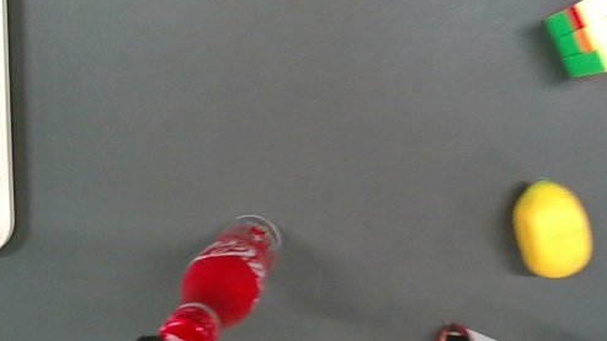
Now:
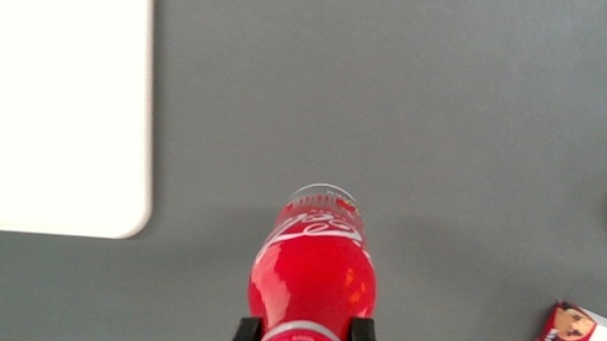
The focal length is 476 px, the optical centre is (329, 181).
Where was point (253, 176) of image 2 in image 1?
[121, 192]
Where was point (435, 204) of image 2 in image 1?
[312, 222]
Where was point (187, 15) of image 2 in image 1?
[47, 24]
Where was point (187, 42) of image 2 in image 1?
[48, 52]
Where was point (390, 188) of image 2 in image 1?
[265, 205]
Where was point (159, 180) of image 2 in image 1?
[24, 196]
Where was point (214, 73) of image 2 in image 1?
[77, 84]
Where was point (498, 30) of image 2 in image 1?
[372, 39]
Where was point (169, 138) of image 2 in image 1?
[32, 152]
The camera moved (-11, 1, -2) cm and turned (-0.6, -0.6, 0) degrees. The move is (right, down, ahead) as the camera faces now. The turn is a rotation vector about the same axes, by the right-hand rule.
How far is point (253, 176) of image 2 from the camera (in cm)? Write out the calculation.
Same point in image 1: (121, 192)
Lens distortion: small
Corrected for the turn = (121, 192) rotated by (0.6, 0.6, 0) degrees = (127, 187)
Shift in x = 127 - 253 = -126 px
Pixels from centre = 127 - 329 = -202 px
Depth = (focal length * move right - pixels from centre * move ahead) / shift = (476 * (-11) - (-202) * (-2)) / (-126) = (-5236 - 404) / (-126) = -5640 / (-126) = 44.8 cm
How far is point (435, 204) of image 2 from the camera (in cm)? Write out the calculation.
Same point in image 1: (312, 222)
Lens distortion: small
Corrected for the turn = (312, 222) rotated by (0.6, 0.6, 0) degrees = (317, 217)
Shift in x = 317 - 435 = -118 px
Pixels from centre = 317 - 329 = -12 px
Depth = (focal length * move right - pixels from centre * move ahead) / shift = (476 * (-11) - (-12) * (-2)) / (-118) = (-5236 - 24) / (-118) = -5260 / (-118) = 44.6 cm
